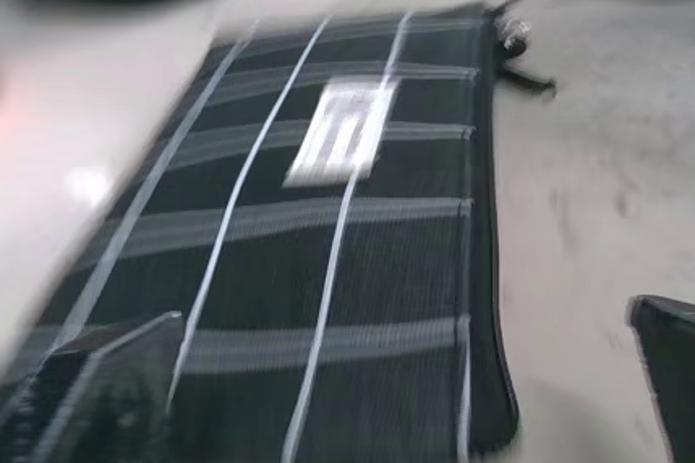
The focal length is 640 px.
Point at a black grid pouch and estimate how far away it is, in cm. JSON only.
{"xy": [337, 303], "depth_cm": 13.8}
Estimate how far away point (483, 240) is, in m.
0.156
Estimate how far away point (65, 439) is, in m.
0.062
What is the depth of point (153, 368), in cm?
8.7
